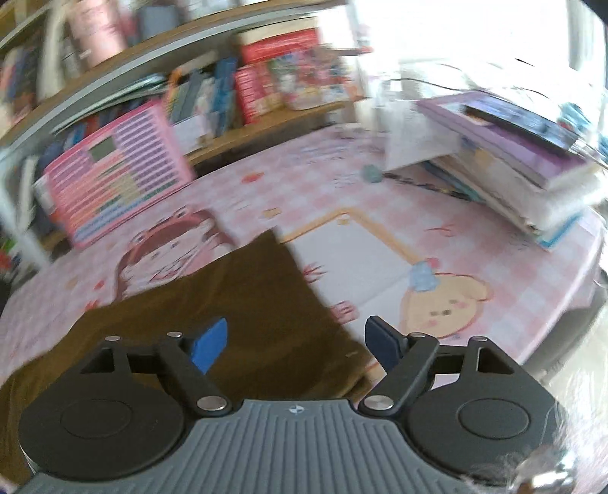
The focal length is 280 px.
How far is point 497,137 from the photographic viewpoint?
22.5 cm

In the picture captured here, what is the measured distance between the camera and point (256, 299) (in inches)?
11.24

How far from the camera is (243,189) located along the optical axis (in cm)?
48.3

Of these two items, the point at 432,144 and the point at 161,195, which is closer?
the point at 432,144

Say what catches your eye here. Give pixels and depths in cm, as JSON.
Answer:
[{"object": "bookshelf", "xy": [266, 87], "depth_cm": 63.0}, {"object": "pink toy board", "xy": [118, 167], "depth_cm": 49.7}]

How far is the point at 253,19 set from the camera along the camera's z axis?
48.7 centimetres

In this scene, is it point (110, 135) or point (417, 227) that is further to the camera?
point (110, 135)

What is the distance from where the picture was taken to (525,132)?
210mm

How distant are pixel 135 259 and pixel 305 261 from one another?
286 mm

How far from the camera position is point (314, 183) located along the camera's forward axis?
17.34 inches

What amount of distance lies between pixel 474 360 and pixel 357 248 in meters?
0.252

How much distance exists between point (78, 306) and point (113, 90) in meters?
0.484

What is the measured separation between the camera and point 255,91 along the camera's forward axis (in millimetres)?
607

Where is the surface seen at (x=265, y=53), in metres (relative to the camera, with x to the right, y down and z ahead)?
(-0.071, -0.483, 0.554)

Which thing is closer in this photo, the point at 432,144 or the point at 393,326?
the point at 393,326

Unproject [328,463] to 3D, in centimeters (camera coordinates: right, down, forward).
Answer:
(0.6, 3.7, 4.0)

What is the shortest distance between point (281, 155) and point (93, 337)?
1.533ft

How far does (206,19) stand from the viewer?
1.273 feet
